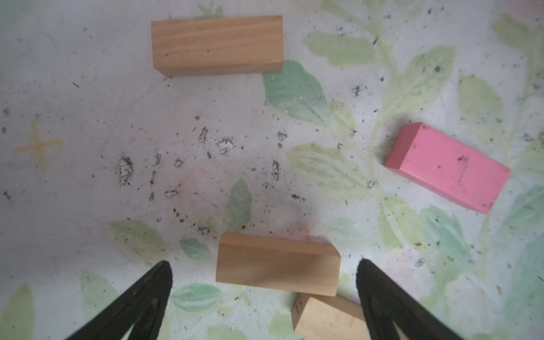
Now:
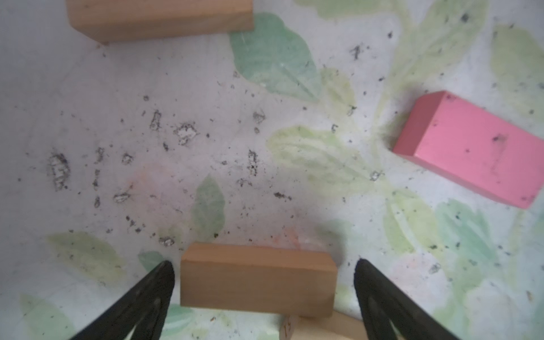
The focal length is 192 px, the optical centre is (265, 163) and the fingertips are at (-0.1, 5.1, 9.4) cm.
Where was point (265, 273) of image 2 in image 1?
[284, 256]
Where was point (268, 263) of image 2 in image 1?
[287, 249]
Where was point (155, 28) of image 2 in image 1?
[211, 69]
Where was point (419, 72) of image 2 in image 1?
[404, 107]
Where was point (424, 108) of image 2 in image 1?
[407, 134]
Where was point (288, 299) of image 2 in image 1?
[301, 279]
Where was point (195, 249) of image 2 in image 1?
[228, 236]
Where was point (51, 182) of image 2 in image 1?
[117, 179]
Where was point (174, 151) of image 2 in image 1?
[215, 158]
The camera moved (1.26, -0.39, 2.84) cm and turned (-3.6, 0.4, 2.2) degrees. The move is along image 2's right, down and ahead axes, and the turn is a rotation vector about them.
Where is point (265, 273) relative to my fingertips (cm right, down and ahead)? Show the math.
Same point in image 1: (284, 256)
Lens distortion: small
With the camera's turn undone = (284, 256) rotated by (3.6, -0.4, -2.2) degrees = (285, 241)
Shift in y = 241 - 273 = -32 px
Pixels from centre = 241 - 163 = 78 px
Depth = (focal length × move down - pixels from centre × move ahead) / shift = (192 × (-0.39) - 78 × 2.84) / (-32) = (-74.88 - 221.52) / (-32) = -296.4 / (-32) = 9.3 cm
Right of the camera ≈ 0.0 cm
Down from the camera ≈ 5.0 cm
From the fingertips = (right, down, depth) - fingertips = (0.0, 5.0, 9.3) - (-0.1, 5.1, 9.4) = (0.1, -0.1, -0.1) cm
Would closing now pinch that exact spot? yes
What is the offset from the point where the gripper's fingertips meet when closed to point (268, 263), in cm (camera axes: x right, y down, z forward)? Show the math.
Same point in image 1: (287, 249)
Lens distortion: small
With the camera's turn undone = (287, 249) rotated by (3.6, -0.4, -2.2) degrees = (288, 234)
Shift in y = 234 - 263 = -29 px
Pixels from centre = 234 - 163 = 71 px
Depth = (focal length × move down - pixels from centre × move ahead) / shift = (192 × (-0.39) - 71 × 2.84) / (-29) = (-74.88 - 201.64) / (-29) = -276.52 / (-29) = 9.5 cm
Right of the camera ≈ 0.2 cm
Down from the camera ≈ 4.7 cm
From the fingertips = (right, down, depth) - fingertips = (0.2, 4.7, 9.5) - (-0.1, 5.1, 9.4) = (0.3, -0.4, 0.1) cm
Would closing now pinch that exact spot? yes
